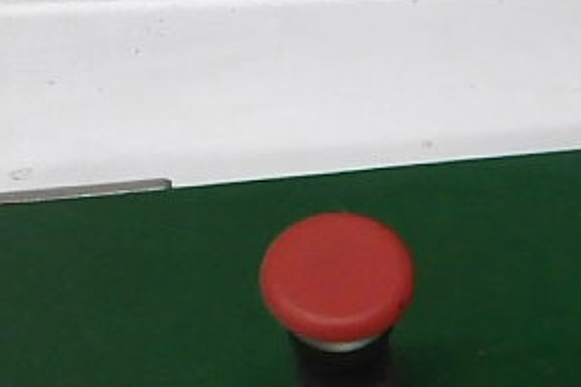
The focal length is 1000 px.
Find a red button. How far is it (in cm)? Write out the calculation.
Location: (338, 269)
Edges: (260, 277), (412, 277)
Span in the image = 412 - 260 = 152 px
True span ≈ 3.8 cm
Distance = focal length * true span / span in the image = 1000 * 3.8 / 152 = 25.0 cm
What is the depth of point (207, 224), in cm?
34.7
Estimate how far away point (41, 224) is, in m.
0.344
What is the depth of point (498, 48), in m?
0.496
